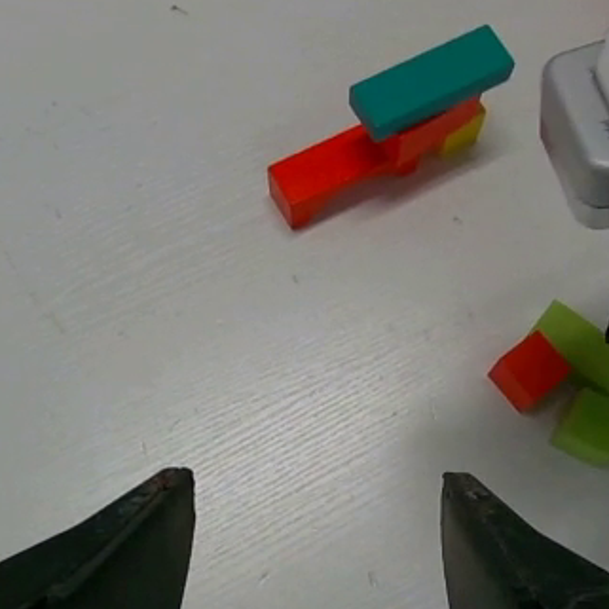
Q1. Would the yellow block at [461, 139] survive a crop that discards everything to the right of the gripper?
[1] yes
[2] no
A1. 2

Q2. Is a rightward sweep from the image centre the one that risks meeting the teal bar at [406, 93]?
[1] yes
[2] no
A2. 1

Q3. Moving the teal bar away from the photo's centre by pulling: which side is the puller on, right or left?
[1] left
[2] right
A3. 2

